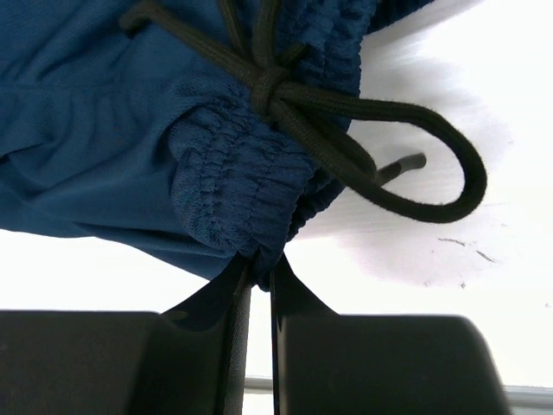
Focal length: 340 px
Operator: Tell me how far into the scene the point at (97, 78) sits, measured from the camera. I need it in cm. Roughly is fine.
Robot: 19
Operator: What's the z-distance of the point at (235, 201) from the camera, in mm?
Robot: 135
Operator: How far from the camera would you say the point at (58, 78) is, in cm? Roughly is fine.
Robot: 20
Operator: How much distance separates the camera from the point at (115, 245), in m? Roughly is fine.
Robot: 0.29
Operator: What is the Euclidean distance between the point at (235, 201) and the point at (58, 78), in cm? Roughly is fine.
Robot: 15
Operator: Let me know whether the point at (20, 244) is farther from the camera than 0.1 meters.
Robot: yes
